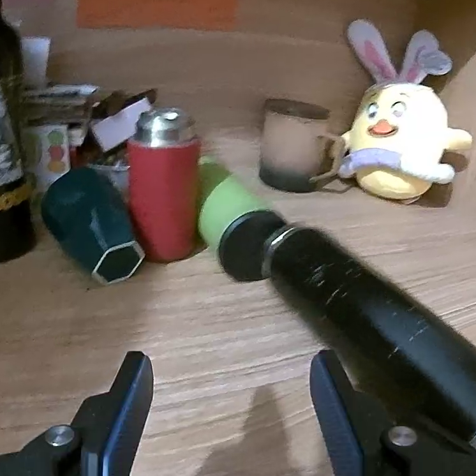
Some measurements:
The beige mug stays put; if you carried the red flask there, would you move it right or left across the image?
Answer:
Right.
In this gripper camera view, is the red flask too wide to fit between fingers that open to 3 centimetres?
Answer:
Yes.
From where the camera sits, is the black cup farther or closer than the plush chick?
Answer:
Closer.
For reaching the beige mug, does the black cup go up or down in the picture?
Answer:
Up.
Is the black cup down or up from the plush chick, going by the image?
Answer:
Down.
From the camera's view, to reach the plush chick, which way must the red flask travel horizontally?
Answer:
Right.
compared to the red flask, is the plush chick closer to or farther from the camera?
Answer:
Farther.
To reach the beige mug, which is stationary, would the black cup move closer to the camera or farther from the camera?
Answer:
Farther.
